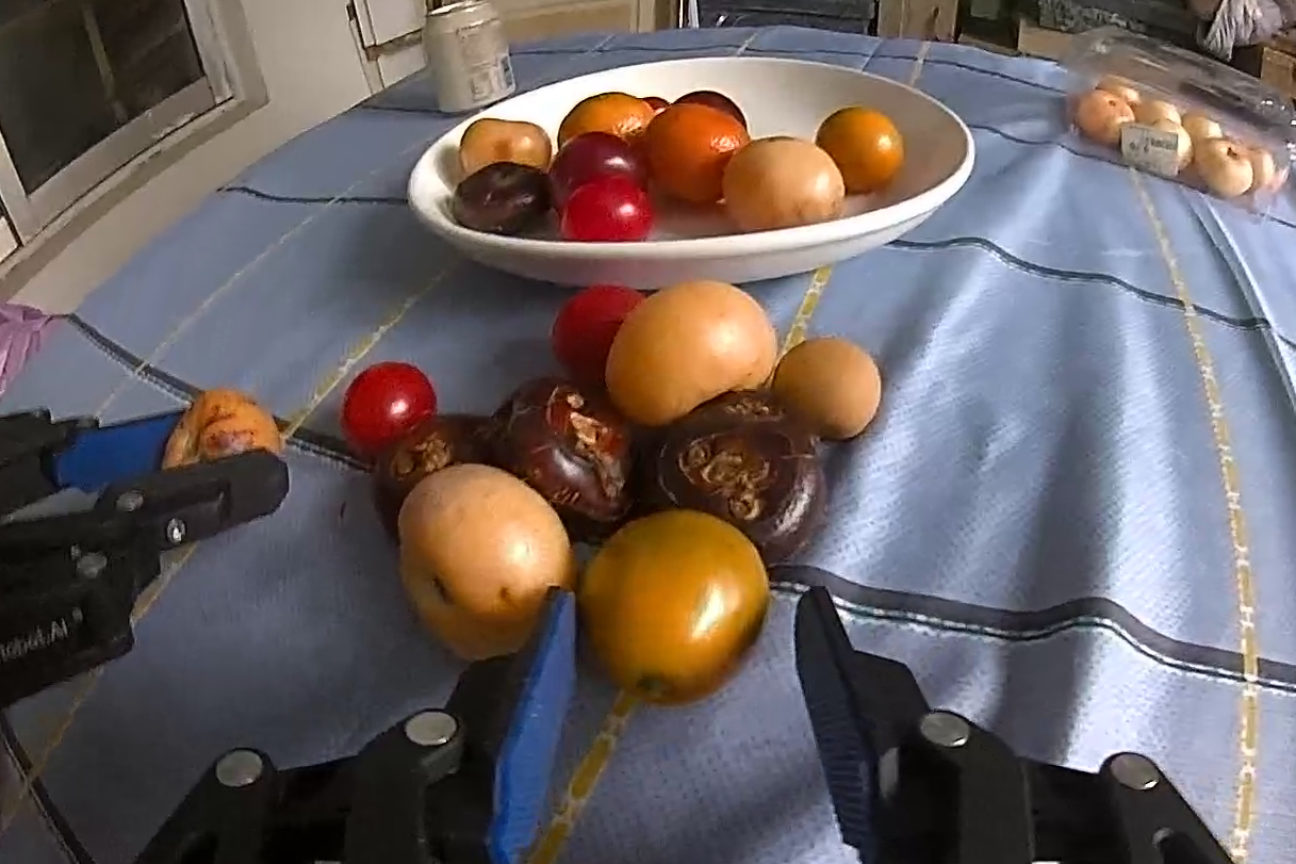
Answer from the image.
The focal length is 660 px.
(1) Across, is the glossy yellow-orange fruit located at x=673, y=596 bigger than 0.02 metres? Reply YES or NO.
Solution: YES
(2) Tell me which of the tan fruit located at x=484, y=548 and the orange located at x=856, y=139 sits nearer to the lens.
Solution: The tan fruit
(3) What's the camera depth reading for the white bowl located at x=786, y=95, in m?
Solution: 0.341 metres
